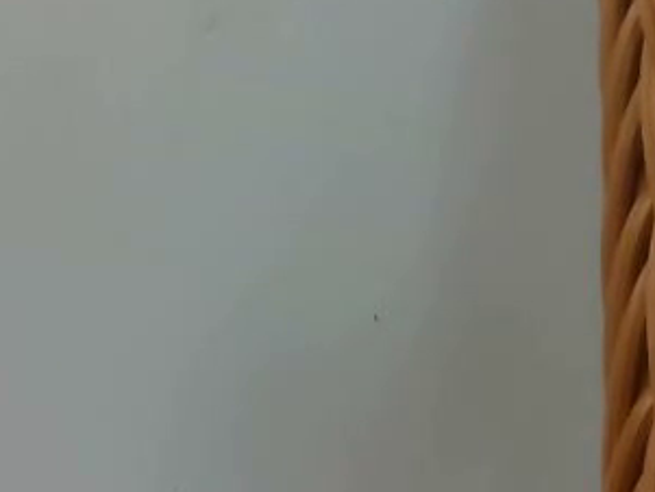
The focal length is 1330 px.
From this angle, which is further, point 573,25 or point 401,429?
point 573,25

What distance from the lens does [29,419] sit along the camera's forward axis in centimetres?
27.4

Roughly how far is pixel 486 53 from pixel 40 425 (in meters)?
0.152

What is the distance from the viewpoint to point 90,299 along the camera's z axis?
28.6 centimetres

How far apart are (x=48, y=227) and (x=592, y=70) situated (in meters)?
0.159

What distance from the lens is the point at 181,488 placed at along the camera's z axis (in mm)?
288

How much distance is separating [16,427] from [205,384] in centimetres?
4.4

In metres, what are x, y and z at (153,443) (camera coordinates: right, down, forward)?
(-0.038, 0.043, 0.286)

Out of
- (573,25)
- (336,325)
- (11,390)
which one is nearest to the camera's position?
(11,390)

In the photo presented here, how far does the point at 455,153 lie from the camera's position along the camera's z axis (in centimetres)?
34.0

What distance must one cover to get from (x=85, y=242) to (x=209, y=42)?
5.7cm

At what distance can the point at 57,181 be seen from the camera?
287 mm

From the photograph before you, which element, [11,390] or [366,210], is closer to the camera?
[11,390]

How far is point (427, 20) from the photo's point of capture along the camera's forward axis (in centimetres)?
34.3

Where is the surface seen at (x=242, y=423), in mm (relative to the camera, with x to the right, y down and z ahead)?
(-19, 40, 297)

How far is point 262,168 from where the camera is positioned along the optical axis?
0.312 meters

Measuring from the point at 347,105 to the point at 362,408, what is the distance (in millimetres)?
73

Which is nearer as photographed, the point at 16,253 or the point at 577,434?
the point at 16,253

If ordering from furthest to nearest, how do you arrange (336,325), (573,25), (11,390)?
(573,25)
(336,325)
(11,390)

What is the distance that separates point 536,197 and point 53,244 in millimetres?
131

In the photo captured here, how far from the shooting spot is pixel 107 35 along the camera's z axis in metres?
0.299

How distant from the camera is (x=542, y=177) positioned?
0.352 meters

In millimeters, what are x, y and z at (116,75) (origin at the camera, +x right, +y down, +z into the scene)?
(-47, -37, 298)
